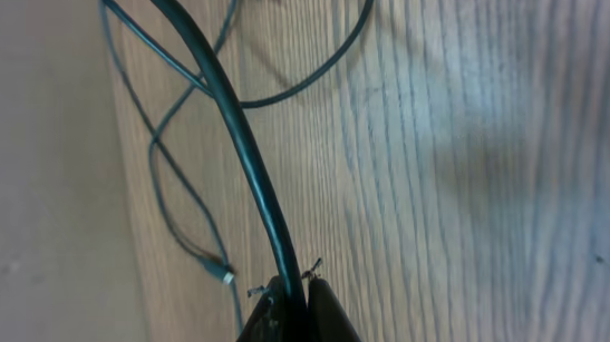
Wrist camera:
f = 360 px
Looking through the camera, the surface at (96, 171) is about 37 cm away.
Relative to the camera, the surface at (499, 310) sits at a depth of 23 cm.
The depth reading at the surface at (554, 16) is 19 cm.
